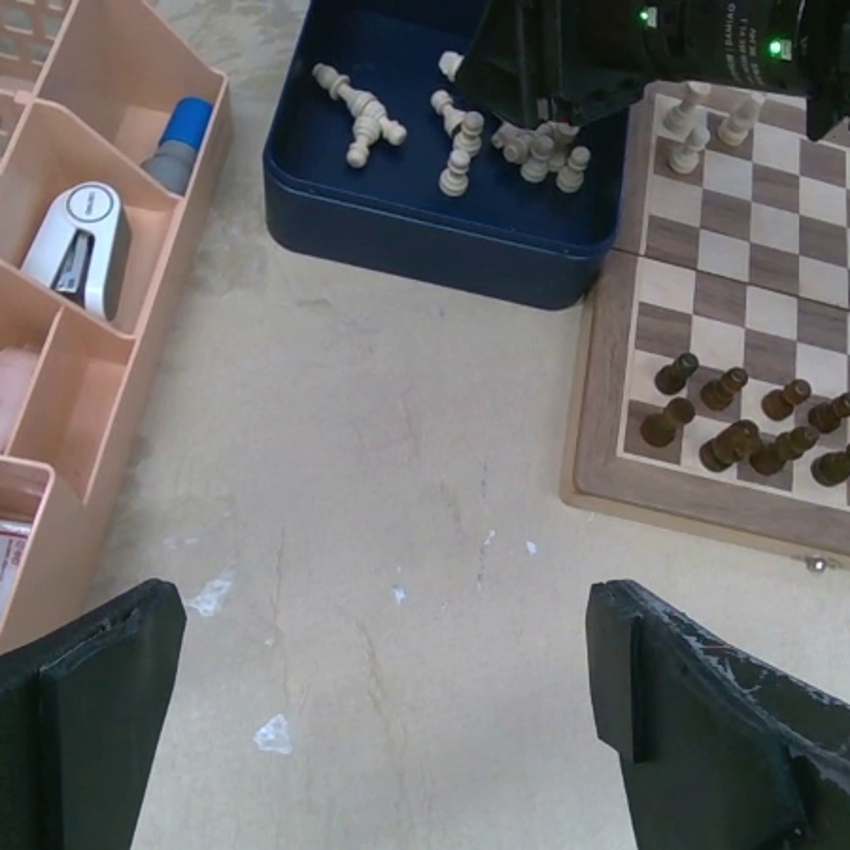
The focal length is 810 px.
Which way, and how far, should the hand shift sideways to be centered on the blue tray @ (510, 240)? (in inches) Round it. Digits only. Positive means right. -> 2
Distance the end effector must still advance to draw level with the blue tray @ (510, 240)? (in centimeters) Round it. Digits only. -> 27
